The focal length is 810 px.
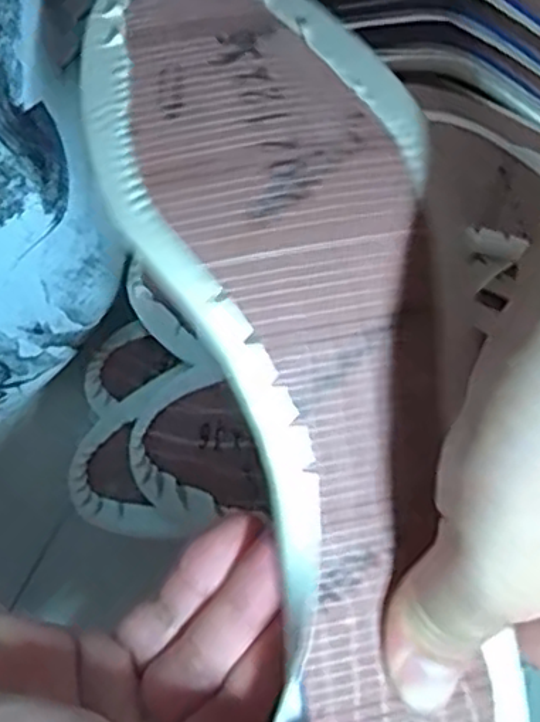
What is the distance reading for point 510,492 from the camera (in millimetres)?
142

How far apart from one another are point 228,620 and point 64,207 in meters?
0.156

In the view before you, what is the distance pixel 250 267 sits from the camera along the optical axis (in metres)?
0.173

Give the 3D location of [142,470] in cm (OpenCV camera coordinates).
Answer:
(-4.9, 4.1, 31.5)

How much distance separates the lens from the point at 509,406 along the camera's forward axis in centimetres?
14.0

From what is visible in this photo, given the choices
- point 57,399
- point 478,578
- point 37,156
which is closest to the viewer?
point 478,578

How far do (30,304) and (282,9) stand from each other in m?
0.161

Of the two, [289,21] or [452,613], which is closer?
[452,613]

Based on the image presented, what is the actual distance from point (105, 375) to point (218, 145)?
206 millimetres

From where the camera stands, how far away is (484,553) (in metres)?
0.147

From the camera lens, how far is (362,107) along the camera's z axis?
18.8 cm

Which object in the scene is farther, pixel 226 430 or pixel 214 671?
pixel 226 430

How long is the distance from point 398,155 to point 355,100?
1.8cm

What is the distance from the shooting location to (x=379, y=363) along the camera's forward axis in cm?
18.1

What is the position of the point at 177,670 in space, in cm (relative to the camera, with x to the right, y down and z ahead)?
(-2.3, 7.6, 20.9)

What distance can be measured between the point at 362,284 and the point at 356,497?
4.8 centimetres

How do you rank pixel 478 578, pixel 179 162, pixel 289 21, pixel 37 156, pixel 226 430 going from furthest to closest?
pixel 226 430
pixel 37 156
pixel 289 21
pixel 179 162
pixel 478 578

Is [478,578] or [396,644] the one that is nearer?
[478,578]

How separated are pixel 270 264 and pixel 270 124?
36mm

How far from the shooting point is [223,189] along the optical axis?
0.177 metres

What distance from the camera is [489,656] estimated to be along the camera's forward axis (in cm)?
19.9

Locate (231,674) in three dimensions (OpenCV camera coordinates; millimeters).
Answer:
(-9, 75, 204)

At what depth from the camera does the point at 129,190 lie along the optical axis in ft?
0.582
